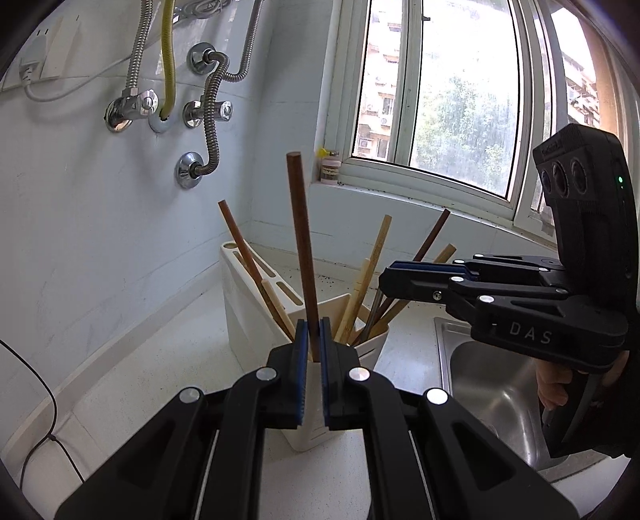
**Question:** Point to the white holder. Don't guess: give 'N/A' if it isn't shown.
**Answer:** 260,320

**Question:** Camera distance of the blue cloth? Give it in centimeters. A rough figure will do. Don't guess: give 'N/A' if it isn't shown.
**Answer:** N/A

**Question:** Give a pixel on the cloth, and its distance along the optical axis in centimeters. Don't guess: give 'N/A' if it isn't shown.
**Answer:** N/A

